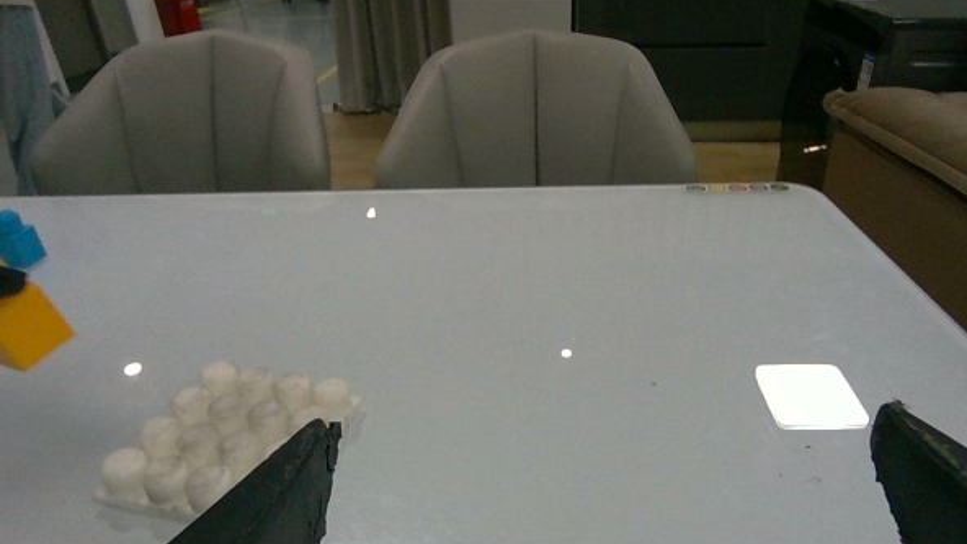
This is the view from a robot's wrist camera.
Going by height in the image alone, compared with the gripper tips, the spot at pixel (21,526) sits lower.
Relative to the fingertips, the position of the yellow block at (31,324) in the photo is higher.
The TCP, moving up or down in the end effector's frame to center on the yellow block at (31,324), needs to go 127 mm down.
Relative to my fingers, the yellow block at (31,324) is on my left.
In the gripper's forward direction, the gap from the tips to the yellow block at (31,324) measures 216 mm.
